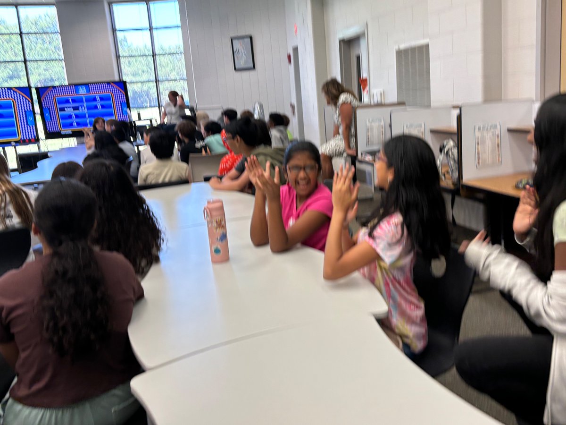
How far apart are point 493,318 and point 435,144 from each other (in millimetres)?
1629

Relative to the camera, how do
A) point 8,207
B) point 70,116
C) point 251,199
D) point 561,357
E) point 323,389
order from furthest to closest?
point 70,116 → point 251,199 → point 8,207 → point 561,357 → point 323,389

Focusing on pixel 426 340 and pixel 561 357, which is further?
pixel 426 340

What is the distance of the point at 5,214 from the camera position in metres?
2.39

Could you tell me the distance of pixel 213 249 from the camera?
1757mm

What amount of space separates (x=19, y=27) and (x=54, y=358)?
35.8 ft

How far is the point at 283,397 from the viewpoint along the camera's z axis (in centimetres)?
97

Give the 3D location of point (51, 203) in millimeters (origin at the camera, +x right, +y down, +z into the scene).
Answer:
(-567, -23, 1193)

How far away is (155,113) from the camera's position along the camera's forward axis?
424 inches

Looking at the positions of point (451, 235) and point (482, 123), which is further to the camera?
point (482, 123)

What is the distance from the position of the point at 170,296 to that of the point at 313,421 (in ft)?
2.47

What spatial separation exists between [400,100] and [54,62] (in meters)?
8.02

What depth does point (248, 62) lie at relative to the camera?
9.65m

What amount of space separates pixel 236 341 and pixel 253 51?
358 inches

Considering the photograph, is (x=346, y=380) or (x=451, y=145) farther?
(x=451, y=145)

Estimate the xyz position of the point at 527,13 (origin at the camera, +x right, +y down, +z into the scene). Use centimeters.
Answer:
(169, -138, 338)

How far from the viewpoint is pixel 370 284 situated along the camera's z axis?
4.91 feet

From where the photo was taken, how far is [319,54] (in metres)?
7.54

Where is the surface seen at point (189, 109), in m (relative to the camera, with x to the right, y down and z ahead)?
(-1.60, -1.77, 8.39)

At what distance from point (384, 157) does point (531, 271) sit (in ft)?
1.79

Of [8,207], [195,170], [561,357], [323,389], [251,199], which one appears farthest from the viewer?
[195,170]

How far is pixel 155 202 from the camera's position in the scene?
9.95 ft

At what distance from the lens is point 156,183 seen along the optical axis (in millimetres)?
3564
